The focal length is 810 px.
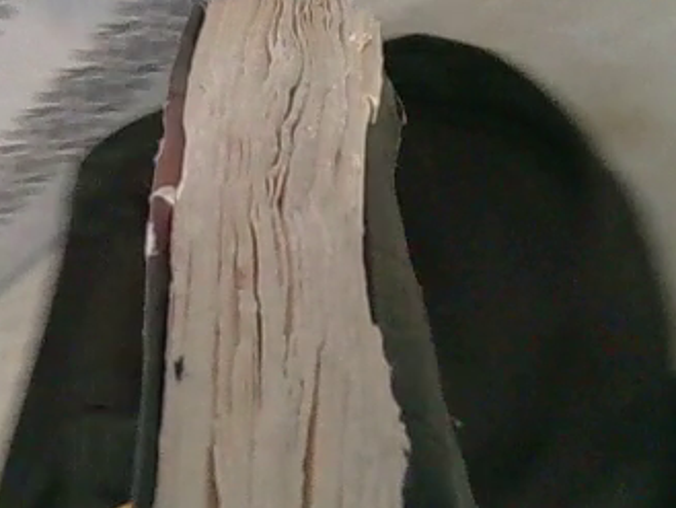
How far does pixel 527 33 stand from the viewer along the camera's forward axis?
18.69 inches

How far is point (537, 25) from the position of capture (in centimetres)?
47.1

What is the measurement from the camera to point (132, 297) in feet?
1.594

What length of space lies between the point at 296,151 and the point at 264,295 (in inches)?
0.68

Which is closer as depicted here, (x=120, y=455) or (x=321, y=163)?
(x=321, y=163)

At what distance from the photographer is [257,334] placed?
7.0 cm

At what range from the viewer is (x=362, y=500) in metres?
0.064

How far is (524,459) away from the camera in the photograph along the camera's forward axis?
11.96 inches

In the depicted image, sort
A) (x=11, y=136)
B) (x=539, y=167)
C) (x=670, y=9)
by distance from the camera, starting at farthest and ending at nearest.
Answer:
1. (x=11, y=136)
2. (x=670, y=9)
3. (x=539, y=167)

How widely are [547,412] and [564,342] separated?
0.091 feet

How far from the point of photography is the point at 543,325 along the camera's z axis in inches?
12.68

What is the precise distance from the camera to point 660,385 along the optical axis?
1.043 ft

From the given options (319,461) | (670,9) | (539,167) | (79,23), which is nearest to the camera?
(319,461)

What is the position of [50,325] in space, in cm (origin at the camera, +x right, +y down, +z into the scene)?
(-19.6, 4.9, 53.9)

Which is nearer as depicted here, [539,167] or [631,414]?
[631,414]

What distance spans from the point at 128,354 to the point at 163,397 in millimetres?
419

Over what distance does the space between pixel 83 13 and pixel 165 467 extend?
608mm

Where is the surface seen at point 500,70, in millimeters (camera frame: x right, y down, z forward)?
(73, -84, 372)

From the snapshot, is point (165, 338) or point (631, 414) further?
point (631, 414)

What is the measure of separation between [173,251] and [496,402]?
10.15 inches

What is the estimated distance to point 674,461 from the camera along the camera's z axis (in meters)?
0.336

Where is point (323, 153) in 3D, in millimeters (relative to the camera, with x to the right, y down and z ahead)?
(-2, -10, 83)
